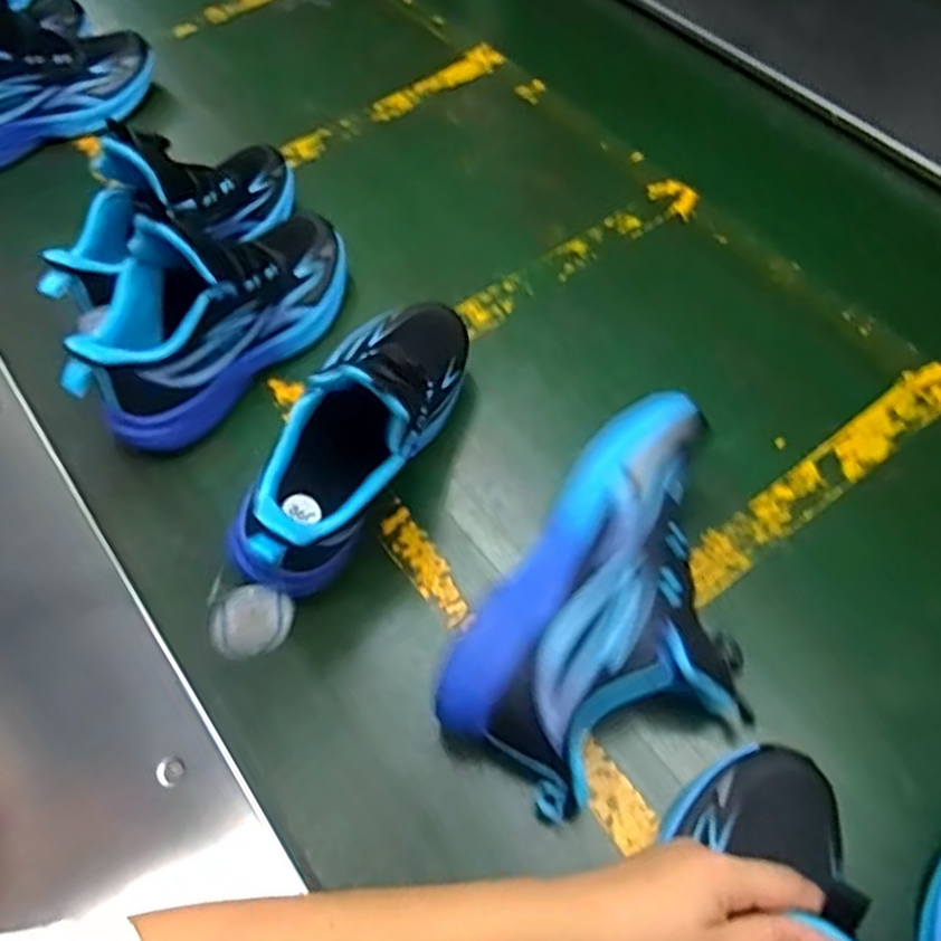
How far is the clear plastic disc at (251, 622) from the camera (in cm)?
50.3
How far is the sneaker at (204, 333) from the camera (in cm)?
66.1
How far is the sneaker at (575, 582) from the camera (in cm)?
51.7
